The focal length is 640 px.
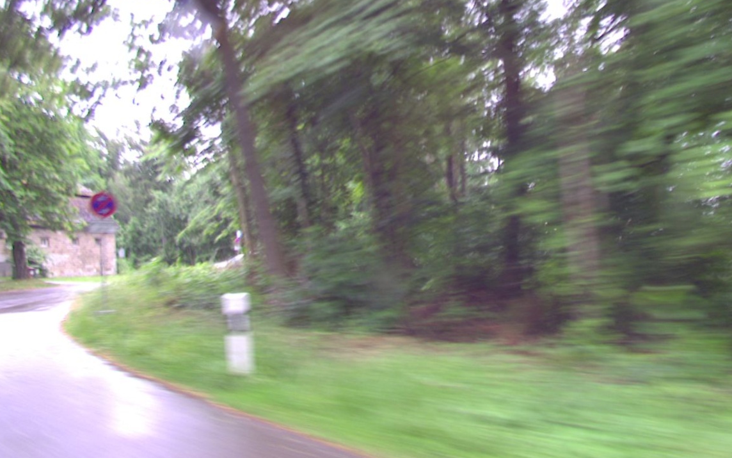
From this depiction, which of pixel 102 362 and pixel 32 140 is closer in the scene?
pixel 102 362

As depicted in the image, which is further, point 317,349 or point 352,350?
point 352,350

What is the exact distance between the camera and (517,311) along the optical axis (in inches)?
488

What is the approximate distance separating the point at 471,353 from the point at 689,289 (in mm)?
7025

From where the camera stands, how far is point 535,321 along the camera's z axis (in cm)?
1078

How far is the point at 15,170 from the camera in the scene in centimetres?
4168

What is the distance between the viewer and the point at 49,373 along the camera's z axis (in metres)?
10.0

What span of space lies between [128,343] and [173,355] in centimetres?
111

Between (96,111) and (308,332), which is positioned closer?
(308,332)

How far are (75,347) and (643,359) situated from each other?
416 inches

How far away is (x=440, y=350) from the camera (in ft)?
35.8

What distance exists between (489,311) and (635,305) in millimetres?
4440

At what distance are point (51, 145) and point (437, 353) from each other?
144ft

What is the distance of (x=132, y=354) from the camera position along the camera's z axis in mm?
10515

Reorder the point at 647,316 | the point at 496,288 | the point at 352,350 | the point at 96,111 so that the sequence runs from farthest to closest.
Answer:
the point at 96,111
the point at 496,288
the point at 647,316
the point at 352,350

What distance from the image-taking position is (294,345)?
1049 cm

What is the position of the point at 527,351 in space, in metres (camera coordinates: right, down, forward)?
(2.61, 1.90, 9.95)

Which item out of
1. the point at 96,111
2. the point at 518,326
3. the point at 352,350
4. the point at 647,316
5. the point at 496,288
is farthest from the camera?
the point at 96,111

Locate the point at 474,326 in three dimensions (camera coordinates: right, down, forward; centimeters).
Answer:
(205, 177, 1176)

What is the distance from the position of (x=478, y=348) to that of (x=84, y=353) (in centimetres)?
711

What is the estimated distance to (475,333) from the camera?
1140 cm

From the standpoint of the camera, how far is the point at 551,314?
11694 mm

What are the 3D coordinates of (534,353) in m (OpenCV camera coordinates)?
(2.69, 1.92, 9.84)
